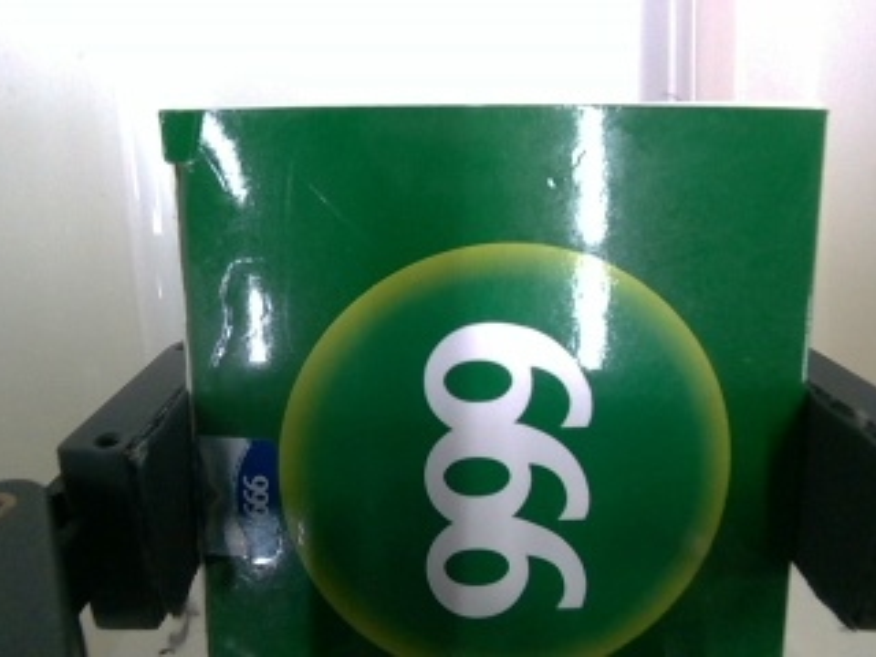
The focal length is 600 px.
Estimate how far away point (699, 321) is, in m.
0.063
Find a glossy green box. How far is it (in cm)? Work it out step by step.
Location: (499, 283)
Edge pixels: (192, 381), (800, 381)
Apparent size = 800 - 192 = 608 px
True size ≈ 6.7 cm
Distance = focal length × true size / apparent size = 600 × 6.7 / 608 = 6.6 cm
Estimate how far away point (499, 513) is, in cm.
6.3
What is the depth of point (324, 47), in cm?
15.3
